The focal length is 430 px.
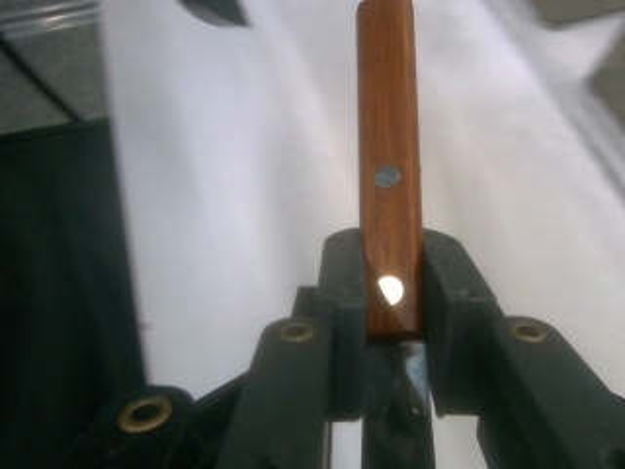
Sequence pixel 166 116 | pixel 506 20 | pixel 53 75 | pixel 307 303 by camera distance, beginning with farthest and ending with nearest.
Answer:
pixel 53 75 → pixel 506 20 → pixel 166 116 → pixel 307 303

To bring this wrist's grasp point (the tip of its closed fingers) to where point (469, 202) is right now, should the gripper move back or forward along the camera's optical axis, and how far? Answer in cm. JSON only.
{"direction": "forward", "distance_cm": 7.6}

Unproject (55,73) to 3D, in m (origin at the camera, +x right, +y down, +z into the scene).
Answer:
(-0.589, -0.372, 1.030)

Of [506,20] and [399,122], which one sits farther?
[506,20]

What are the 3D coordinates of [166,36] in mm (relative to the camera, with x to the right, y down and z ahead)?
(-76, -105, 230)

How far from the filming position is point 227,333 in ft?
0.545

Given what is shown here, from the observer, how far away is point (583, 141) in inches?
7.84

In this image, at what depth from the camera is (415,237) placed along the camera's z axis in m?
0.092

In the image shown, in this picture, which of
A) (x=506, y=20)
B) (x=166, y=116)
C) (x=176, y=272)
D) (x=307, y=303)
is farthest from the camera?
(x=506, y=20)

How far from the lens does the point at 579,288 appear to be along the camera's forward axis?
16.9 centimetres

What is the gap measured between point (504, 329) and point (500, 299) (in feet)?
0.361

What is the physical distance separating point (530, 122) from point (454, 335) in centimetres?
17.4

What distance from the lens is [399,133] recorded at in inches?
3.85

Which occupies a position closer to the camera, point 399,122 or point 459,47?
point 399,122

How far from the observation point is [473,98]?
0.693 ft

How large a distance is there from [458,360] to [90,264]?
207mm

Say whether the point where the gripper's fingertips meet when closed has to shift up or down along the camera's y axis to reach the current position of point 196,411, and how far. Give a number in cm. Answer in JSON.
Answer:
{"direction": "down", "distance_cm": 1.8}

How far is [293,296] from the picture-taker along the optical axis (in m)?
0.171

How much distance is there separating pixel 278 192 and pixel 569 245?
0.131m

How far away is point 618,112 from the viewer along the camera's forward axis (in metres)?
0.198

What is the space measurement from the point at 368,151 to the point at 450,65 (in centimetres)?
15.3

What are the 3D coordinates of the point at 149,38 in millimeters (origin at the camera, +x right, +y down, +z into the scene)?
(-85, -103, 230)

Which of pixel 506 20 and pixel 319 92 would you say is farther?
pixel 506 20

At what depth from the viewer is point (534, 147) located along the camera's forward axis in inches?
7.81

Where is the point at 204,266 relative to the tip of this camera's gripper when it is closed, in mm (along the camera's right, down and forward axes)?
(-63, 7, 66)

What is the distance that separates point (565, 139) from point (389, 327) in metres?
0.171

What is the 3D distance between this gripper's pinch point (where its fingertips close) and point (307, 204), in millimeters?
82
